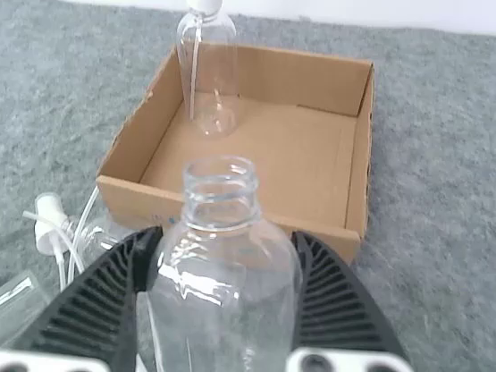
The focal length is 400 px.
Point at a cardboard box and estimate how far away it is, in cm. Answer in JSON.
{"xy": [304, 130], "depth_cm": 33.7}
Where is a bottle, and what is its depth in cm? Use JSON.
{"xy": [224, 271], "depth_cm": 10.9}
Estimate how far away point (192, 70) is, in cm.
29.4
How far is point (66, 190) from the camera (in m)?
0.305
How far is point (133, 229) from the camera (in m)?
0.278
